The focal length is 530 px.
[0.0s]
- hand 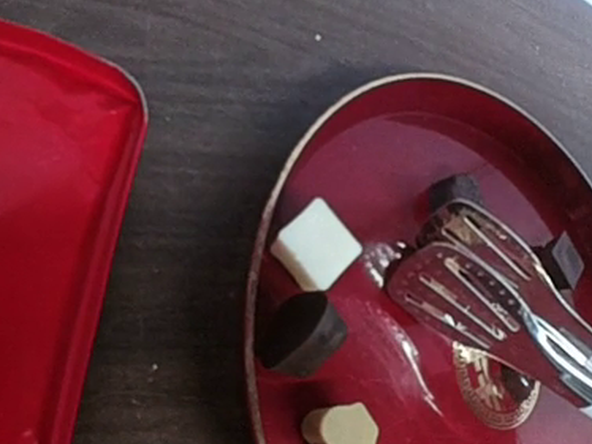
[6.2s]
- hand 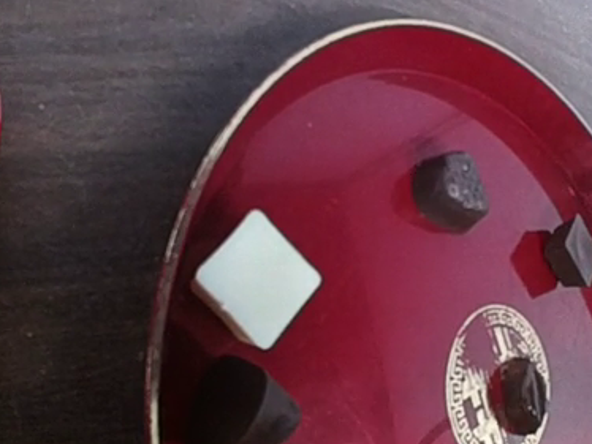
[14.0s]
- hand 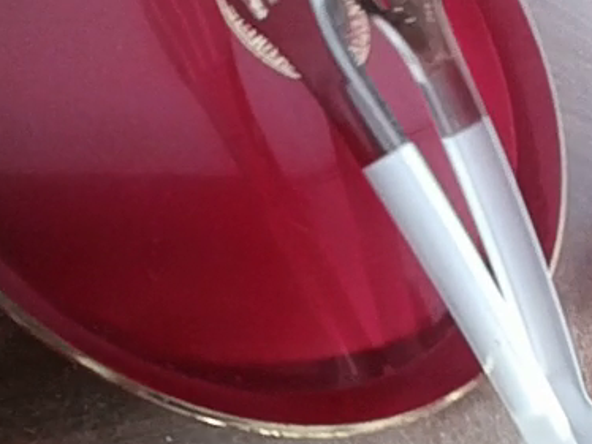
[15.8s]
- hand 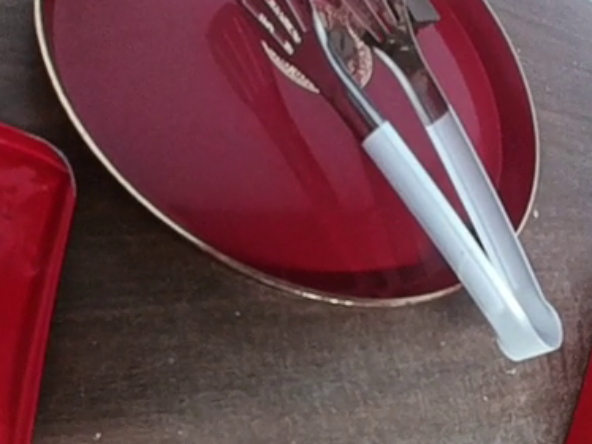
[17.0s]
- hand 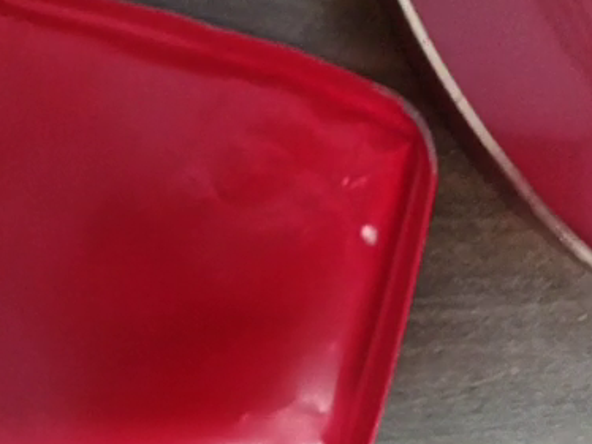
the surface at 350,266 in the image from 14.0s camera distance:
0.177 meters
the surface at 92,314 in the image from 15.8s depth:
0.187 meters
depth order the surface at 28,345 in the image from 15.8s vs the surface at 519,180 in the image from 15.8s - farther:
the surface at 519,180 in the image from 15.8s
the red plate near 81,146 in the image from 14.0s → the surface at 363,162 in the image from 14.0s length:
0.079 meters
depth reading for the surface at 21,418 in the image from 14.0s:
0.110 meters
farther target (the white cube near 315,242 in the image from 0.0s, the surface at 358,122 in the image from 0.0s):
the surface at 358,122 in the image from 0.0s
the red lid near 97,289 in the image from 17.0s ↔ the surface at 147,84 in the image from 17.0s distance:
0.062 meters
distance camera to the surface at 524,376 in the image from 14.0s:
0.153 meters
